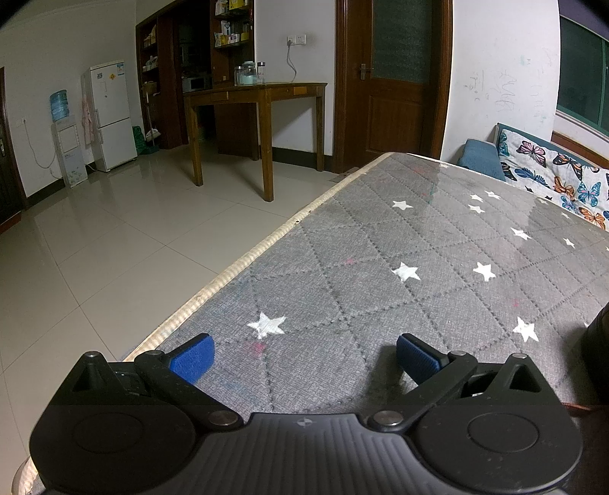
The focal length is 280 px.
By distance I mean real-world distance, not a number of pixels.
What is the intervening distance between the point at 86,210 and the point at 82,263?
3.031 feet

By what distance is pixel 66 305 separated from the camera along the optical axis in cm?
102.5

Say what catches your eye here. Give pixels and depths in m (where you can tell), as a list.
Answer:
- grey quilted table cover (399, 244): 0.236 m
- thin brown cord (580, 407)

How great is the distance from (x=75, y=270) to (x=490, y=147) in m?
2.467

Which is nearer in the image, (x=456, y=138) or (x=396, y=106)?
(x=456, y=138)

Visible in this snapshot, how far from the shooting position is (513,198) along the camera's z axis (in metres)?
0.349

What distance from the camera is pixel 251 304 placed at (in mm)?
181

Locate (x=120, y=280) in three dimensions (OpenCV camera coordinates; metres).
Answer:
(-0.923, 0.066, 1.188)

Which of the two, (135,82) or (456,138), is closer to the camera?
(456,138)

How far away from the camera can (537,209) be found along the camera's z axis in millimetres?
328

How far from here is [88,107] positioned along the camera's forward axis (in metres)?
2.161

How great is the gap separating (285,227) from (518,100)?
75.98 inches

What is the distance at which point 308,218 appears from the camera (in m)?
0.274

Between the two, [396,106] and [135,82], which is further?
[135,82]

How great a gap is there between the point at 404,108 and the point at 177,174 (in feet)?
6.661

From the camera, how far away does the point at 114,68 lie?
2043 millimetres

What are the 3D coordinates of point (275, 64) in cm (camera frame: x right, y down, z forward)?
(-25.9, -172.5, 193.2)

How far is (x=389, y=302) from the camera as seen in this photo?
181 millimetres
